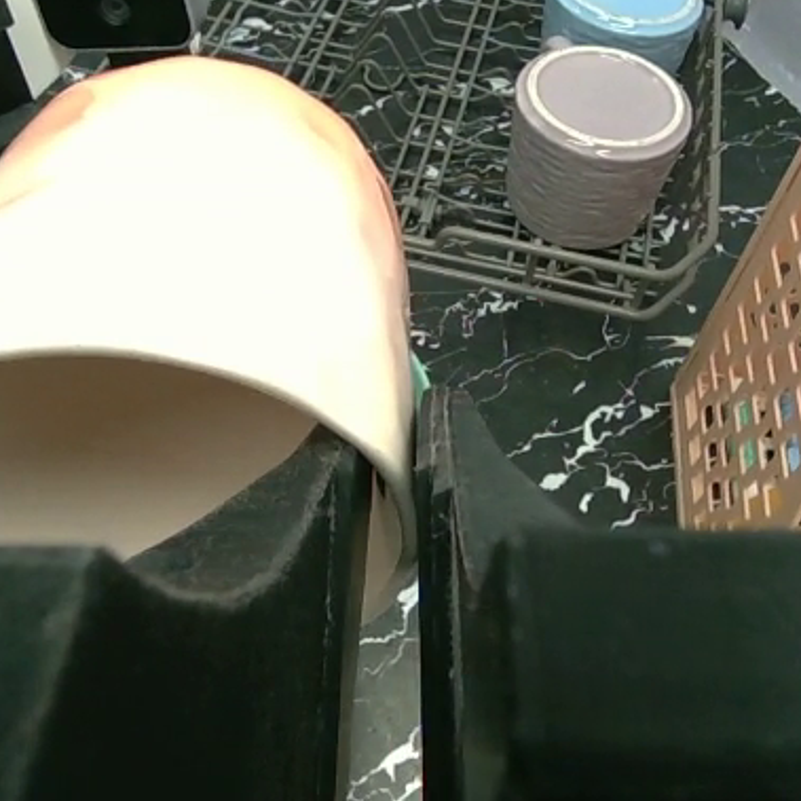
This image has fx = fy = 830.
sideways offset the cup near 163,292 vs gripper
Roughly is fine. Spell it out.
left twenty-nine millimetres
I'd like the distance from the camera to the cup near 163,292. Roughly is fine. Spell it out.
one hundred eight millimetres
